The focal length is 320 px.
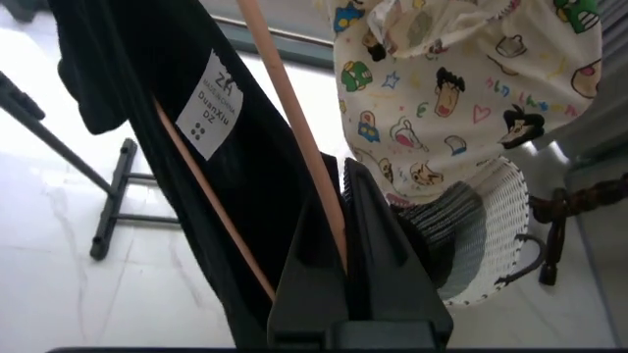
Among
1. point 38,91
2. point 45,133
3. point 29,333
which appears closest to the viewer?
point 45,133

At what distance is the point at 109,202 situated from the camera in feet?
3.169

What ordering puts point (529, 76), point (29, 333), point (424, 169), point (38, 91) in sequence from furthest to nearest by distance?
point (38, 91)
point (29, 333)
point (424, 169)
point (529, 76)

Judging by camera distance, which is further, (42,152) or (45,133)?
(42,152)

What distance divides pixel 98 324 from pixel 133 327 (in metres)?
0.096

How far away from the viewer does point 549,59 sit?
310mm

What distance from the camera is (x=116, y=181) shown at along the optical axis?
975 mm

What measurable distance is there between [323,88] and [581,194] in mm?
1013

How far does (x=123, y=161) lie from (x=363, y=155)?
82.7 cm

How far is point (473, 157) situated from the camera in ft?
1.347

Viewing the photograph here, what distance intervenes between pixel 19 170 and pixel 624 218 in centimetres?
218.0

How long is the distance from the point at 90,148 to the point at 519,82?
46.53 inches

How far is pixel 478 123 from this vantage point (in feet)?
1.283

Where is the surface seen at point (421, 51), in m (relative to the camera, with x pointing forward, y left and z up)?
(0.400, -0.139, 0.157)

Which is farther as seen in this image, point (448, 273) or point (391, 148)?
point (448, 273)

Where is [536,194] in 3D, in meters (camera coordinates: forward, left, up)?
(1.369, -0.982, -0.083)

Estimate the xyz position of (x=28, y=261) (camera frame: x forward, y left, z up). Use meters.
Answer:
(0.901, 0.813, -0.247)

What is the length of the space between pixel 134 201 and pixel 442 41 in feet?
3.267

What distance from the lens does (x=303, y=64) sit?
1.316 metres

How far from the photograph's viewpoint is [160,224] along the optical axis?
1.008 metres

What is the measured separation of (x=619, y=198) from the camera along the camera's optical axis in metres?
0.964

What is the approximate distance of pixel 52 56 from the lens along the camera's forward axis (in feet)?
3.672
